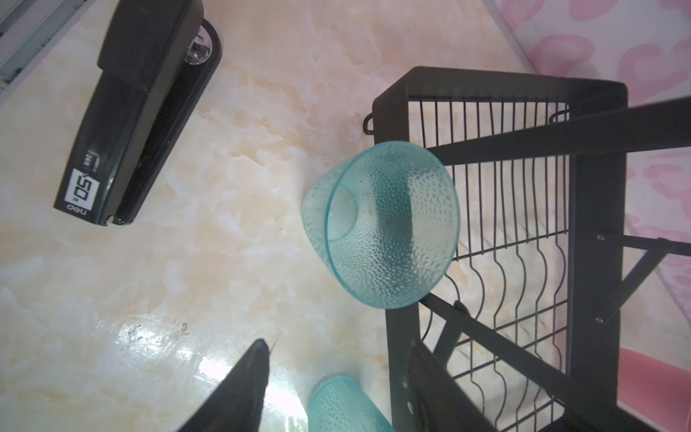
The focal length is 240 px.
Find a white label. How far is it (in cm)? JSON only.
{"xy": [82, 188], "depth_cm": 13.9}
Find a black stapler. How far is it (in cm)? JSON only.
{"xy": [159, 57], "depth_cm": 13.1}
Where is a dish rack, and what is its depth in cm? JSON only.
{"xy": [531, 140], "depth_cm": 9.9}
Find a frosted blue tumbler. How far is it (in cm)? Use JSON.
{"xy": [342, 410], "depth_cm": 20.8}
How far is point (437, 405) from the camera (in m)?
0.07
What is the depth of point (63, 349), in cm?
17.2
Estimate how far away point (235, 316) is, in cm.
20.8
